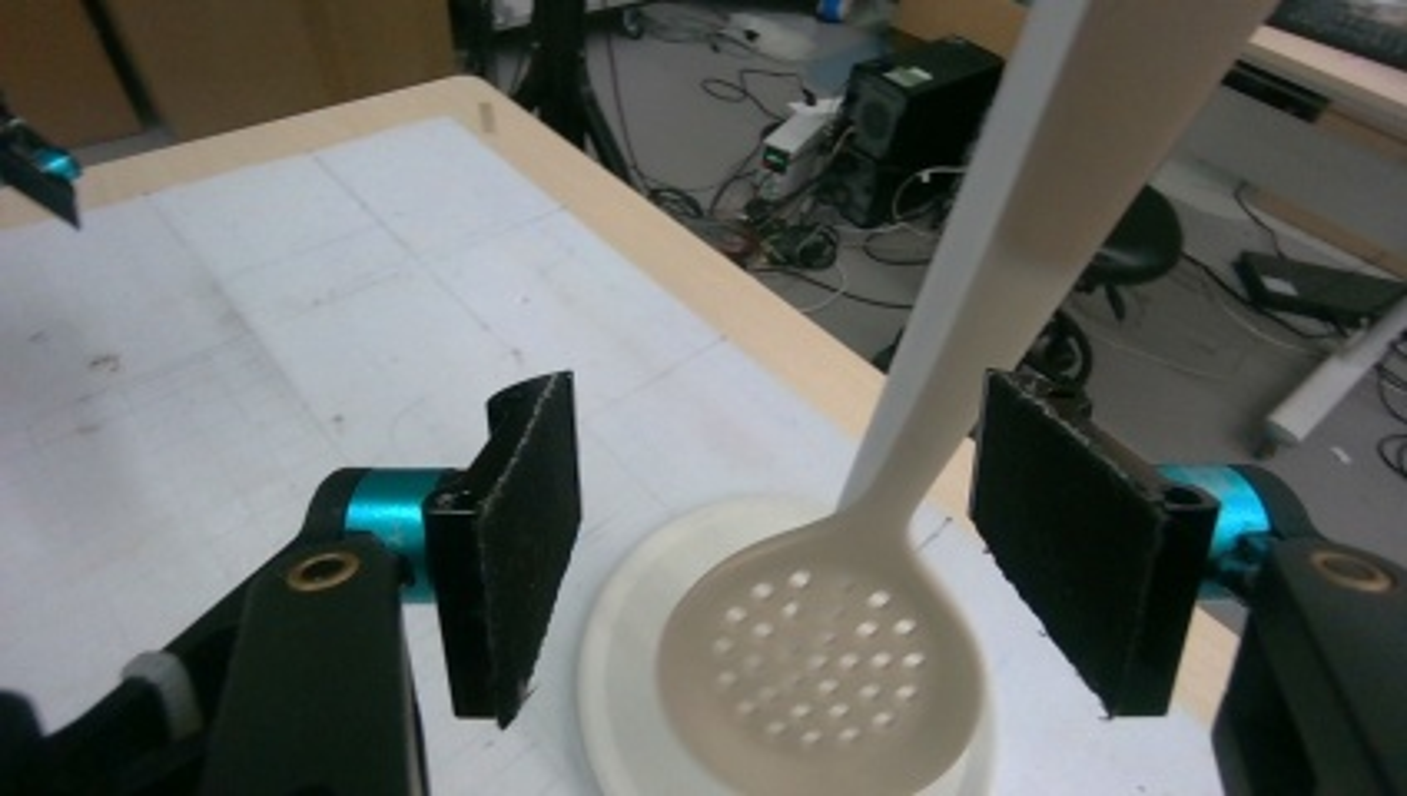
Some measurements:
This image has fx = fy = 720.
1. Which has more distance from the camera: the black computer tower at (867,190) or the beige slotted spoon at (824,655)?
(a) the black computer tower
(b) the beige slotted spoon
(a)
